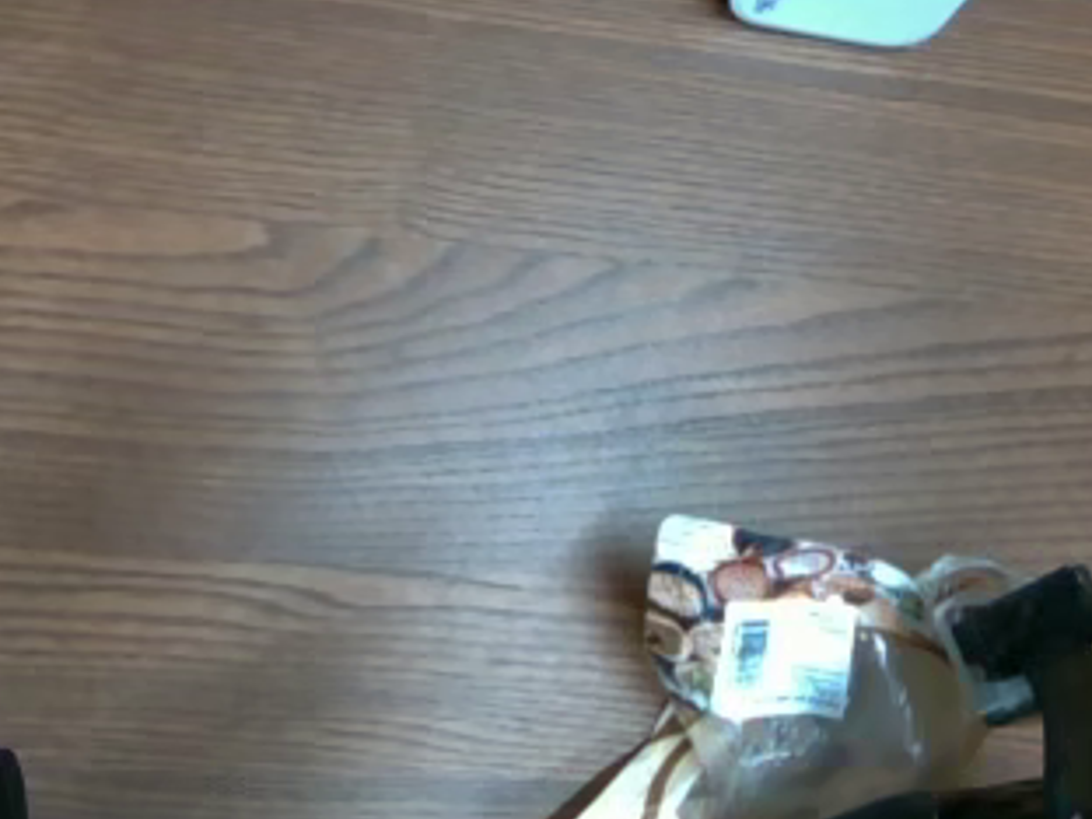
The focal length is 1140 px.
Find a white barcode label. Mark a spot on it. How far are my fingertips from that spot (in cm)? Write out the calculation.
Where the fingertips would meet: at (533, 795), depth ≈ 9.5 cm
White barcode label: at (792, 635), depth ≈ 39.5 cm
Forward = object depth - fingertip depth = 39.5 - 9.5 = 30.0 cm
Right of the fingertips ≈ 8.7 cm
Down from the fingertips ≈ 5.0 cm
Straight-line distance = sqrt(forward^2 + right^2 + down^2) = sqrt(30.0^2 + 8.7^2 + 5.0^2) = 31.6 cm
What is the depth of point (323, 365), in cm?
41.4
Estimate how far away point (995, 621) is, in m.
0.35
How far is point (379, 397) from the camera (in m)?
0.42
